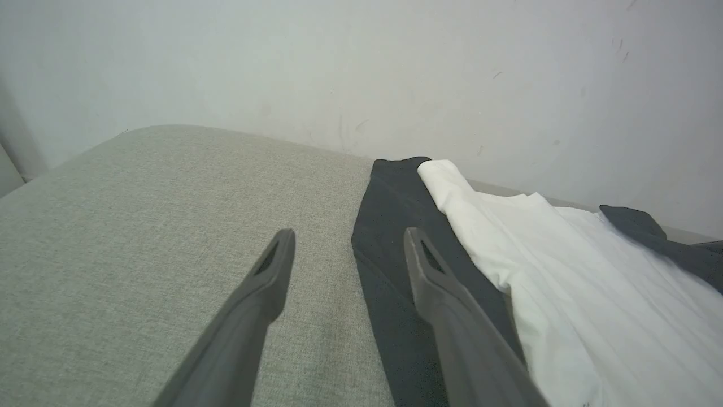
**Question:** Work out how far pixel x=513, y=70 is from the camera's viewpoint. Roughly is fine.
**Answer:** The camera sees pixel x=513, y=70 at a depth of 42 centimetres.

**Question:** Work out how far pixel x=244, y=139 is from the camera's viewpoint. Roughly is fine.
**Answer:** The camera sees pixel x=244, y=139 at a depth of 37 centimetres.

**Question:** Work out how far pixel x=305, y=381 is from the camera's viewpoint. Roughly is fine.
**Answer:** The camera sees pixel x=305, y=381 at a depth of 15 centimetres.

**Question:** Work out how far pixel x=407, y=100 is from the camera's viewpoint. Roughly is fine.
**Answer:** The camera sees pixel x=407, y=100 at a depth of 47 centimetres.

